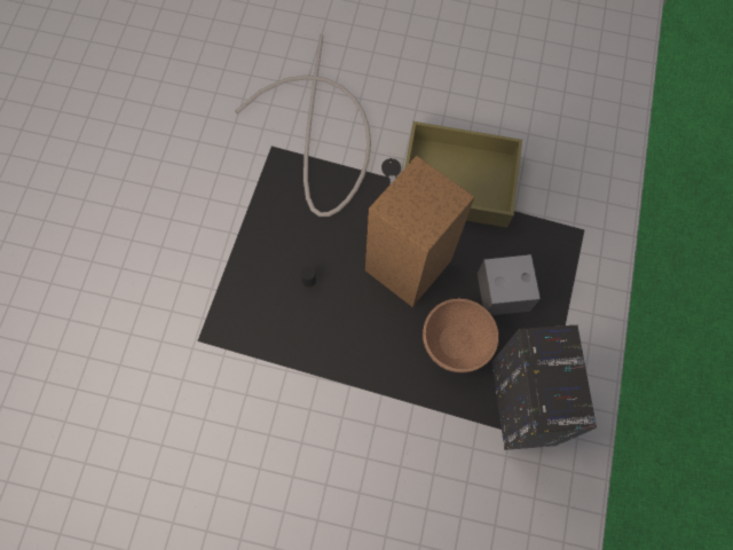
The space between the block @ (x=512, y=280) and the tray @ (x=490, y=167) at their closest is 2.4 in.
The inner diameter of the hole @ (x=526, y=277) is 0.5 in.
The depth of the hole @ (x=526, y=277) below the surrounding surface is 0.3 in.
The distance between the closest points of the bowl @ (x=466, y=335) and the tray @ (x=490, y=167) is 5.0 in.
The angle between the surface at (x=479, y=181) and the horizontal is 0 degrees.
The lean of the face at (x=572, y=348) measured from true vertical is 90 degrees.
